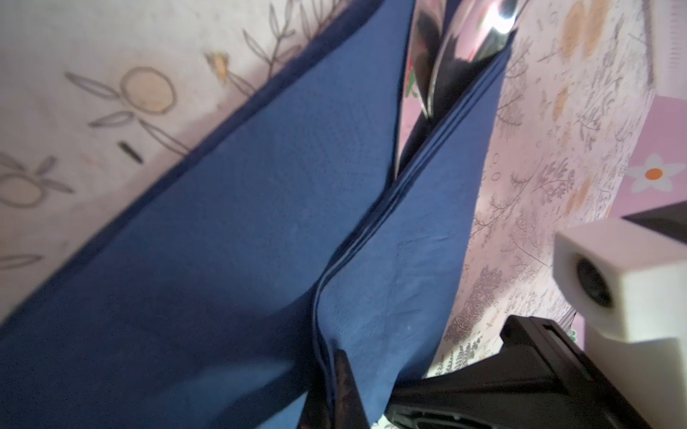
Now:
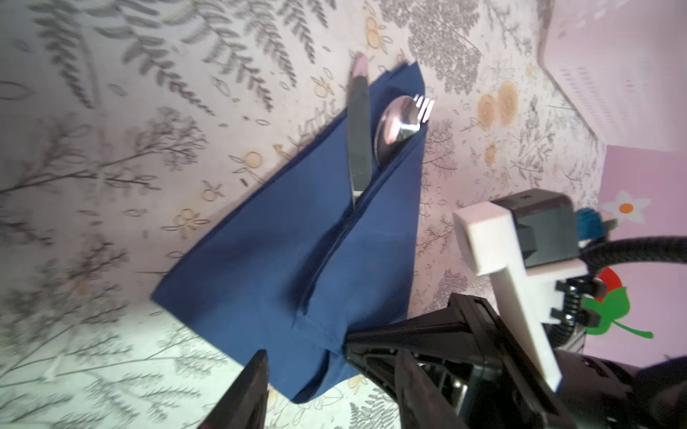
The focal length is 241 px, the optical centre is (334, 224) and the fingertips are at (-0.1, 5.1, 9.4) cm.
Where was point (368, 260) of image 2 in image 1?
[403, 283]
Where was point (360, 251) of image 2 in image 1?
[391, 270]
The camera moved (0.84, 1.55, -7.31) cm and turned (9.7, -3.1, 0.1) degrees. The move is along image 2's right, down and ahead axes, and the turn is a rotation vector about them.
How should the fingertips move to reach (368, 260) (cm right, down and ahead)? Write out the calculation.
Same point in image 1: (403, 283)
Lens distortion: small
Without the rotation = (403, 283) rotated by (-9.7, 3.1, -0.1) degrees = (422, 330)
Parallax in y = 330 - 260 = 70 px
Pixels from centre = 330 - 224 = 106 px
Depth = (focal length * move down - pixels from centre * move ahead) / parallax = (241 * 1.55 - 106 * (-7.31)) / 70 = (373.55 - (-774.86)) / 70 = 1148.41 / 70 = 16.4 cm
Right of the camera: about 2.4 cm
Down from the camera: about 2.2 cm
From the fingertips = (right, down, depth) - fingertips = (2.4, 2.2, 16.4) - (-0.1, 5.1, 9.4) = (2.5, -2.9, 7.0) cm
Between the fingers? no
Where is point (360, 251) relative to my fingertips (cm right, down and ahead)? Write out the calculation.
Same point in image 1: (391, 270)
Lens distortion: small
Without the rotation = (391, 270) rotated by (-9.7, 3.1, -0.1) degrees = (408, 315)
Parallax in y = 315 - 251 = 64 px
Pixels from centre = 315 - 224 = 91 px
Depth = (focal length * move down - pixels from centre * move ahead) / parallax = (241 * 1.55 - 91 * (-7.31)) / 64 = (373.55 - (-665.21)) / 64 = 1038.76 / 64 = 16.2 cm
Right of the camera: about 1.8 cm
Down from the camera: about 1.6 cm
From the fingertips = (right, down, depth) - fingertips = (1.8, 1.6, 16.2) - (-0.1, 5.1, 9.4) = (1.9, -3.5, 6.8) cm
Between the fingers? no
